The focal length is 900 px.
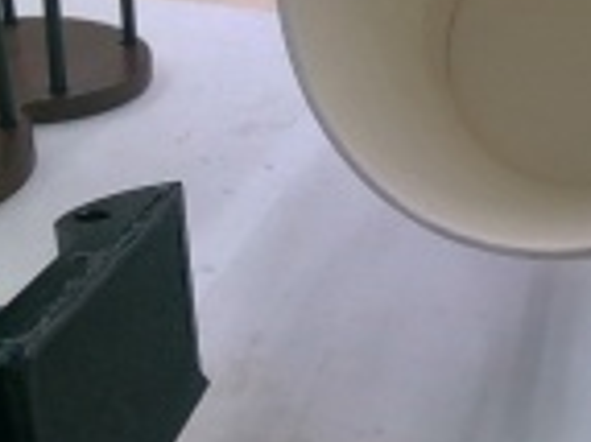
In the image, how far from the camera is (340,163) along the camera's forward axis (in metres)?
0.390

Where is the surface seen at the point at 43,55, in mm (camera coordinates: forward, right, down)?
(448, -116, -78)

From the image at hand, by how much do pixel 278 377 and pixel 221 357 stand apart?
1.9 cm

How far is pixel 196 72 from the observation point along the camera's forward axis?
47.1cm

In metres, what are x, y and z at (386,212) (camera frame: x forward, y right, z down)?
(0.354, 0.037, -0.003)

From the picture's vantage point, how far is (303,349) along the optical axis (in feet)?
0.920

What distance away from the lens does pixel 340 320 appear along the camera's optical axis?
0.293m

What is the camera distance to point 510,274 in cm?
32.0

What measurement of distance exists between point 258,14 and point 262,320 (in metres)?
0.310

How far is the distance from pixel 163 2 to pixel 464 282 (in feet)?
1.077

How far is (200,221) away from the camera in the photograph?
1.136 feet

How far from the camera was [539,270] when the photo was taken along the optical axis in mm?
322

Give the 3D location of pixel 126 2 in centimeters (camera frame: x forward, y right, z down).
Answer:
(45.8, -8.0, -10.7)

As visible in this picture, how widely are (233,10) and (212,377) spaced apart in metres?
0.341

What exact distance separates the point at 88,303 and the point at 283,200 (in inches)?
10.98

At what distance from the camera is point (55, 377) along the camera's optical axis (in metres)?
0.076

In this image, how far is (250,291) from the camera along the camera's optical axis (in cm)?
30.8

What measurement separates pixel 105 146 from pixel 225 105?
0.221ft
